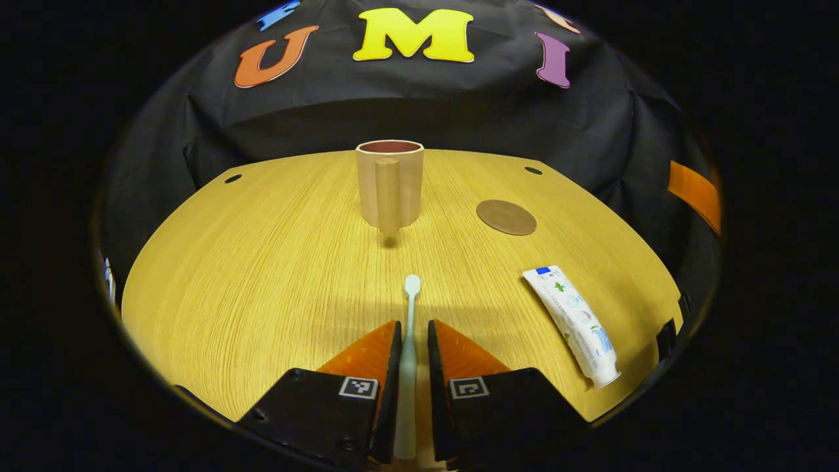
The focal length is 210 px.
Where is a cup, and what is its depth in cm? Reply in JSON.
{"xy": [389, 158], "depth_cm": 17.5}
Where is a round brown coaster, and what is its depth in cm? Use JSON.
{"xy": [502, 214], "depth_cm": 27.9}
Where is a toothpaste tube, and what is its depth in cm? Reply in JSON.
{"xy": [581, 328], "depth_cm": 12.0}
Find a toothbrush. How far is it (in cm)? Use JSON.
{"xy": [409, 354], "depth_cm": 11.4}
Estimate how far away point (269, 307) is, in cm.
14.3
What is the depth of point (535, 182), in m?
0.404
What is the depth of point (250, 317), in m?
0.130
